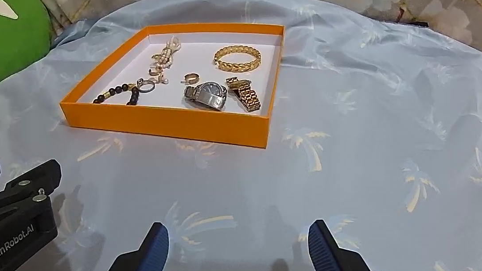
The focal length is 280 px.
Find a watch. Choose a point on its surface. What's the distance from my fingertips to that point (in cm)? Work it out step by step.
Where the fingertips would meet: at (241, 235), depth: about 12.9 cm
Watch: at (211, 94), depth: about 24.5 cm
Forward = object depth - fingertip depth = 24.5 - 12.9 = 11.6 cm
Right of the fingertips: about -2.6 cm
Down from the fingertips: about -9.6 cm
Distance = sqrt(forward^2 + right^2 + down^2) = sqrt(11.6^2 + (-2.6)^2 + (-9.6)^2) = 15.3 cm
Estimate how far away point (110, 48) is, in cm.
37.4
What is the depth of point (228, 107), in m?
0.256
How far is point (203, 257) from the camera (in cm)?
14.8
